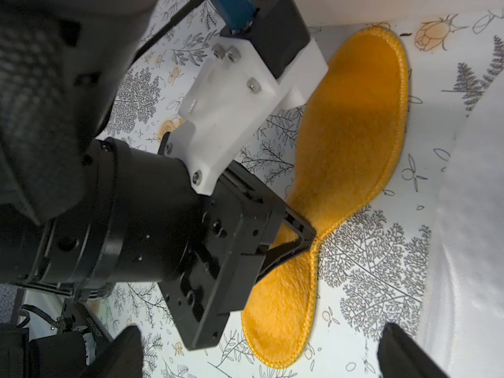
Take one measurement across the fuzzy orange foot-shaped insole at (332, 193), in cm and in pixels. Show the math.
Physical size ≈ 22.5 cm
Endpoints: (279, 367), (384, 29)
Size in pixels = sqrt((384 - 279)^2 + (367 - 29)^2) = 354 px
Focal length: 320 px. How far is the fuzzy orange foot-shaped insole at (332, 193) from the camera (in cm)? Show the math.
Distance = focal length * physical size / size in pixels = 320 * 22.5 / 354 = 20.3 cm
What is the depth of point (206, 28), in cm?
34.2
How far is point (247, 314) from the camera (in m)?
0.248
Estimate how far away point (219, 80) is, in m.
0.143
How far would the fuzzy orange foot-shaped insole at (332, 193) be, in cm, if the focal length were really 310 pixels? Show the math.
Distance = focal length * physical size / size in pixels = 310 * 22.5 / 354 = 19.7 cm
